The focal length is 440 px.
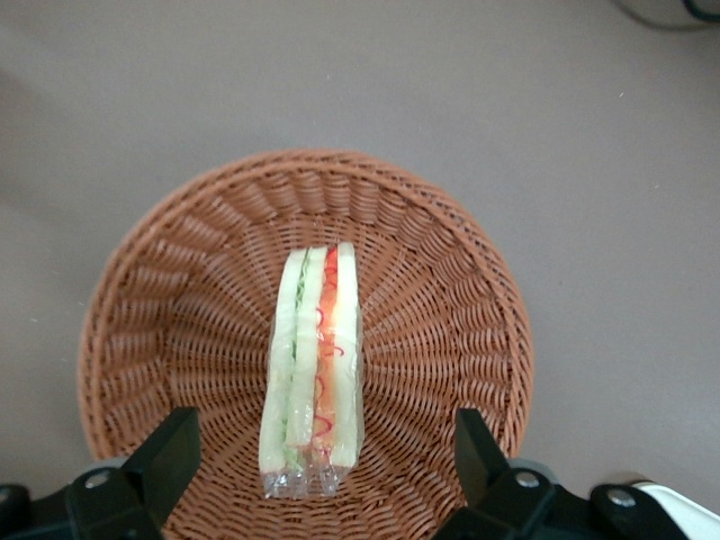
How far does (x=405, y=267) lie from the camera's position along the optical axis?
0.325 m

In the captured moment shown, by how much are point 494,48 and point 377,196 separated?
16.3 cm

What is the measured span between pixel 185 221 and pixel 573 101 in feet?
1.011

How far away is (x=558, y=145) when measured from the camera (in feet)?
1.134

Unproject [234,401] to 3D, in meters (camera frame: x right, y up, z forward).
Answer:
(-0.095, -0.092, 0.321)

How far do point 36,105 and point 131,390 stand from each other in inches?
8.67

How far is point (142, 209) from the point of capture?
1.066ft

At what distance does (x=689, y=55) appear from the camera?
0.351 m

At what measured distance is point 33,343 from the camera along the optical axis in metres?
0.322

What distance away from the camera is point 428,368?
1.069ft

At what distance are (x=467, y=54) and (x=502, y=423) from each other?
27.7 cm

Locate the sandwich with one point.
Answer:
(312, 370)

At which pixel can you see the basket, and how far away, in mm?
[146, 305], 299 mm

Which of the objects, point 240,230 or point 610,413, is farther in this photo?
point 610,413

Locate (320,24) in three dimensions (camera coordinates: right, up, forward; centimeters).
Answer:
(-3.3, 19.2, 33.1)

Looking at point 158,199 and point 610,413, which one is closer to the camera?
point 158,199

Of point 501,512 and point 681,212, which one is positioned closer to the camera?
point 501,512

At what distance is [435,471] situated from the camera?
1.039ft

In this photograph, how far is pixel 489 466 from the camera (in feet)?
0.372
